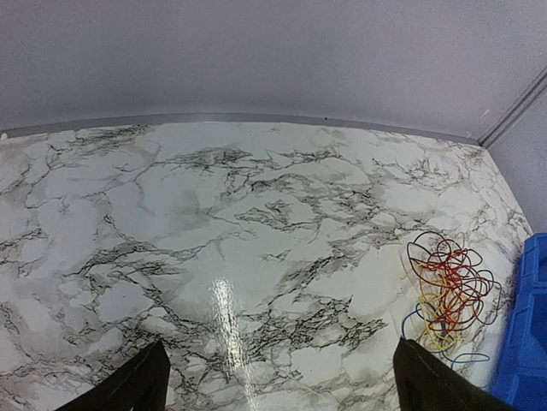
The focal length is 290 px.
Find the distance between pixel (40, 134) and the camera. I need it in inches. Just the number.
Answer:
12.1
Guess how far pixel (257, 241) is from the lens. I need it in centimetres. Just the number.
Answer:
32.3
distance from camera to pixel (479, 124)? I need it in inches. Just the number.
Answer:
24.2
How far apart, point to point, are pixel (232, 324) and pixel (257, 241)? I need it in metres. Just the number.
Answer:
0.098
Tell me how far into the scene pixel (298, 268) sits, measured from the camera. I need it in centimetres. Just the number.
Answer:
31.9
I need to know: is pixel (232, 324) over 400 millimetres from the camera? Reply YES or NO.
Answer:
NO.
